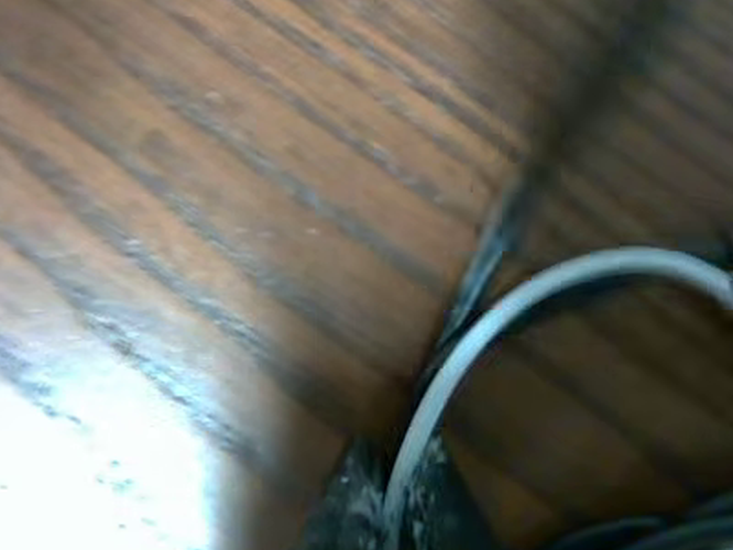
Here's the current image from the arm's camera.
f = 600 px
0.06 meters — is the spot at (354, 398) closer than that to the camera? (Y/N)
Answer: N.
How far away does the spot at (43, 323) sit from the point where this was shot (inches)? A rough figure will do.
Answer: Around 4 inches.
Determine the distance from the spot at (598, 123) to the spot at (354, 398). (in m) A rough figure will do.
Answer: Around 0.06 meters.
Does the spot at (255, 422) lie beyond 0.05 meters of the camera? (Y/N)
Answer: Y.
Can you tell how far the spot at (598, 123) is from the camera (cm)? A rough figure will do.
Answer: Around 10 centimeters.
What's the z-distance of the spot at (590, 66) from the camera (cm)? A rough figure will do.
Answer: Around 10 centimeters.
